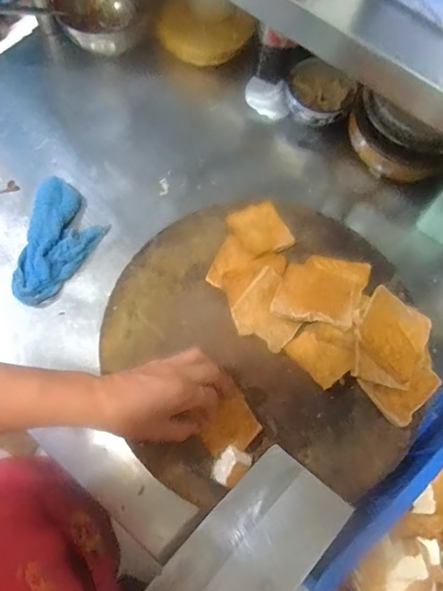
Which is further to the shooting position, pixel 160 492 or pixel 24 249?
pixel 24 249

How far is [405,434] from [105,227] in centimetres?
51.3

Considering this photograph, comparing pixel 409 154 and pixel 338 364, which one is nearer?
pixel 338 364

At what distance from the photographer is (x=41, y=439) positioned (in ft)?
1.856

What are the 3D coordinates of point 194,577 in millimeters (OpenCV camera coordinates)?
(-28, 289, 444)

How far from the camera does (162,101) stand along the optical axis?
795 millimetres

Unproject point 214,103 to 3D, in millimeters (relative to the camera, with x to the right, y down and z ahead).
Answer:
(-13, -349, 810)

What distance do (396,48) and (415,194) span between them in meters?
0.298

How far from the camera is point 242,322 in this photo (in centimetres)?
56.8

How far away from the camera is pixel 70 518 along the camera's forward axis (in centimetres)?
51.3

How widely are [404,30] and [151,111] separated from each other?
17.58 inches

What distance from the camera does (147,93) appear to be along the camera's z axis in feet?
2.609

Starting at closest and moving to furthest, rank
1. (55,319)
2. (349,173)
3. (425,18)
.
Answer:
(425,18) → (55,319) → (349,173)

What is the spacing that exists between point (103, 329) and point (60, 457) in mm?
177

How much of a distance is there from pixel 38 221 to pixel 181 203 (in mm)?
225

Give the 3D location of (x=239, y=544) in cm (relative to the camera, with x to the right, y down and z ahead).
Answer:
(1.9, 25.9, 45.2)

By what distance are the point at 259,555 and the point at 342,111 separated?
2.200ft

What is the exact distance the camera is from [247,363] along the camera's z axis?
22.02 inches

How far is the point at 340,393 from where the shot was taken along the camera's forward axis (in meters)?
0.556

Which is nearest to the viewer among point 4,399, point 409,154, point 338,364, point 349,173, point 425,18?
point 4,399

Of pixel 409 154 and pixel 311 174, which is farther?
pixel 311 174

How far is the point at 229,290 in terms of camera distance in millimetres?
570

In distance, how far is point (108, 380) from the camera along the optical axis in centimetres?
45.6
